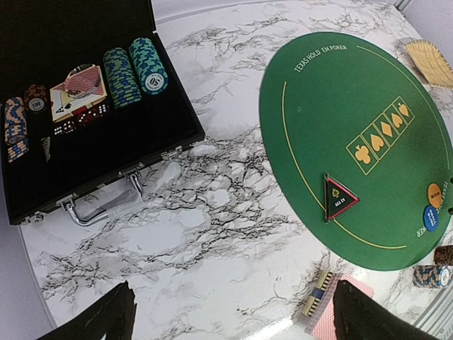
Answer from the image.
After spinning the image a half circle, would the black hinged case at (49, 37) lie left or right of centre?
Right
Ignoring the half of the frame that the blue round button at (429, 215) is missing from, which half remains to look at, left or right?
Right
If the camera were level and pointing due north, would the blue round button at (429, 215) be toward the west or east?
East
If someone accidentally deleted half the image and the part of the black hinged case at (49, 37) vanished, which half went, right or left?
Left
